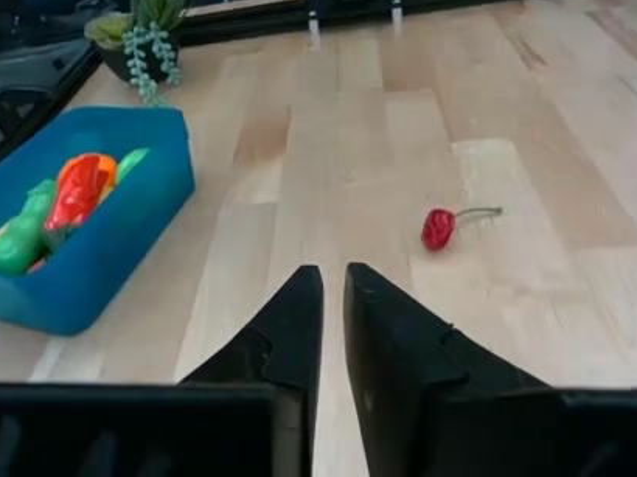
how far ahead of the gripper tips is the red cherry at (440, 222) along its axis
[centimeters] About 20.2 cm, forward only.
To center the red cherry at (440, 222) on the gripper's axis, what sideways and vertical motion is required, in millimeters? The gripper should go 87 mm to the right and 66 mm down.
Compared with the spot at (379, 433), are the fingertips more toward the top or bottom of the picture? The fingertips are closer to the top edge than the spot at (379, 433).
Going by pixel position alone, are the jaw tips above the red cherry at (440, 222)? No.
